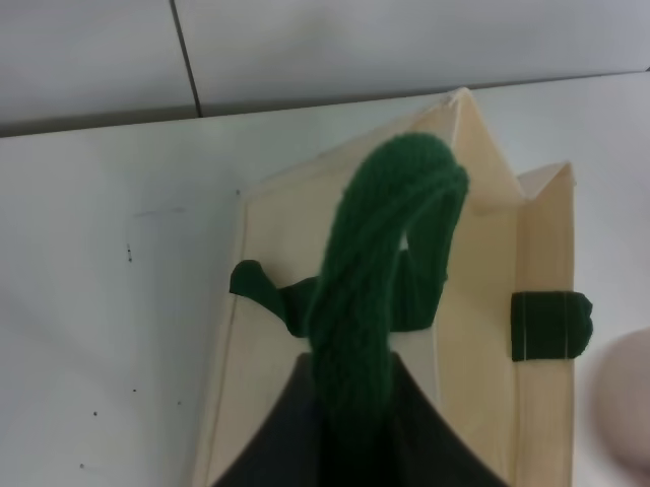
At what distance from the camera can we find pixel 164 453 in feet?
1.478

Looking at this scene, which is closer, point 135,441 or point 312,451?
point 312,451

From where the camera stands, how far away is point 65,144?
501 millimetres

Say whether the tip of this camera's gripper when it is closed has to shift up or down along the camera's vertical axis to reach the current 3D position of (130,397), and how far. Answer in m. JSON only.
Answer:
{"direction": "down", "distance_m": 0.080}

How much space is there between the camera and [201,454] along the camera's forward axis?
1.445ft

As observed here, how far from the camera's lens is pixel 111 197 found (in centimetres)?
49.4

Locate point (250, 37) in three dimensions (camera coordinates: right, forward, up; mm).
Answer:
(-61, 470, 160)

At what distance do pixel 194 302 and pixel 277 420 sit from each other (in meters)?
0.397

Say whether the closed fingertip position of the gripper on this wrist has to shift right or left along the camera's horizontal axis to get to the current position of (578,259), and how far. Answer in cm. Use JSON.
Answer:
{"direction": "right", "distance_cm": 20.2}

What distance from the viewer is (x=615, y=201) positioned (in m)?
0.529

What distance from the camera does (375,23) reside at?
1.549 feet

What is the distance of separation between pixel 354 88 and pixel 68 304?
0.979ft

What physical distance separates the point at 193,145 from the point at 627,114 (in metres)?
0.380

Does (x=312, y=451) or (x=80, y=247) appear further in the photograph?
(x=80, y=247)

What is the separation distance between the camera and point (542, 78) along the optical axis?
56.9 centimetres

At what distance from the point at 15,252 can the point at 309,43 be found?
0.278 meters

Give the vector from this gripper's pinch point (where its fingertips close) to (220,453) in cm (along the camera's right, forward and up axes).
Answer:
(-8.0, 30.8, -11.3)

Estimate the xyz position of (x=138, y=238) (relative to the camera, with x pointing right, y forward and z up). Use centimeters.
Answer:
(-15.1, 48.7, 0.7)

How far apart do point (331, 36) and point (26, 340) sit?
325 millimetres

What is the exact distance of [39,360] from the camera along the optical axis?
1.505 ft

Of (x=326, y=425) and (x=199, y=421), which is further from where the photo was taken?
(x=199, y=421)

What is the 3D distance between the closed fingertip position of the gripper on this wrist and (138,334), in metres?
0.378

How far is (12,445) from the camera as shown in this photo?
0.443m

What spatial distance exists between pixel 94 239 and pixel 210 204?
0.093m

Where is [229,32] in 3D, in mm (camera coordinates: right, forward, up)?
(-76, 463, 160)
